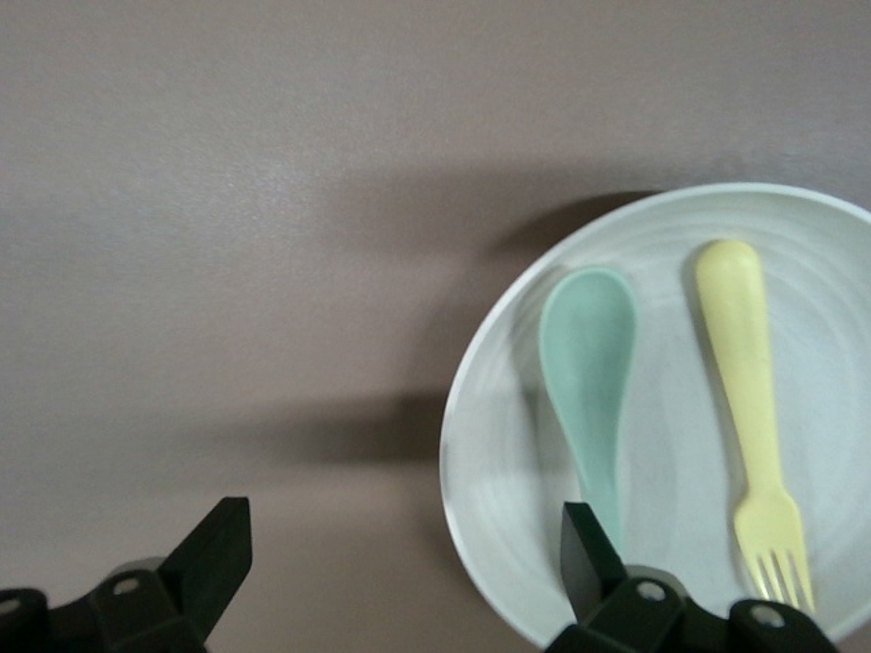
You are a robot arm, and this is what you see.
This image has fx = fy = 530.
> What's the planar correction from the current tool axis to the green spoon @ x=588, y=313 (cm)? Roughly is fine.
right by 7 cm, up by 7 cm
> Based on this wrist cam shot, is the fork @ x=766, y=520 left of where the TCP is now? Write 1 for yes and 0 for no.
0
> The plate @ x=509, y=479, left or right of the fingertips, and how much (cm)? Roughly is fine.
right by 4 cm
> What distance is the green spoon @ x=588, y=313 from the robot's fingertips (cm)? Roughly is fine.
10 cm
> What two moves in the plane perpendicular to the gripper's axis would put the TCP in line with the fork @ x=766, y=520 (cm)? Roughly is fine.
right by 15 cm, down by 2 cm
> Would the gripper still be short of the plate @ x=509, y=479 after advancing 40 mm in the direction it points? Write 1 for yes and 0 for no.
1
